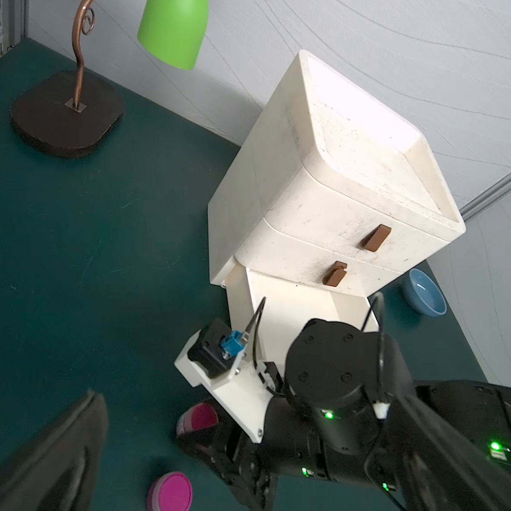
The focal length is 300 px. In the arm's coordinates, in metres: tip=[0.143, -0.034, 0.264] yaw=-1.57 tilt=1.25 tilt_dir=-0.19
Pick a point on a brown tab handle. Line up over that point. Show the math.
Brown tab handle: pixel (376, 237)
Spot straight below the gripper: (104, 486)
Gap right in the image ≈ 0.203 m
Gap up in the image ≈ 0.210 m
Image right, in the arm's axes = (cos(yaw), sin(yaw)) = (cos(-1.57), sin(-1.57)) = (0.001, -1.000)
Image up, in the arm's axes = (-sin(yaw), cos(yaw)) = (1.000, 0.001)
Move = gap right × image right + gap up × image up = 0.203 × (0.001, -1.000) + 0.210 × (1.000, 0.001) = (0.210, -0.203) m
New position = tip + move = (0.143, -0.034) + (0.210, -0.203) = (0.353, -0.237) m
Distance to move = √(0.210² + (-0.203)²) = 0.292 m
Lined up already (within 0.02 m)? 0.292 ≥ 0.02, so no
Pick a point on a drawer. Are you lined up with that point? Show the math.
Drawer: pixel (273, 253)
Spot straight below the gripper: (104, 486)
Gap right in the image ≈ 0.118 m
Gap up in the image ≈ 0.216 m
Image right, in the arm's axes = (cos(yaw), sin(yaw)) = (cos(-1.57), sin(-1.57)) = (0.001, -1.000)
Image up, in the arm's axes = (-sin(yaw), cos(yaw)) = (1.000, 0.001)
Move = gap right × image right + gap up × image up = 0.118 × (0.001, -1.000) + 0.216 × (1.000, 0.001) = (0.216, -0.118) m
New position = tip + move = (0.143, -0.034) + (0.216, -0.118) = (0.359, -0.152) m
Distance to move = √(0.216² + (-0.118)²) = 0.246 m
Lined up (within 0.02 m)? 0.246 ≥ 0.02, so no
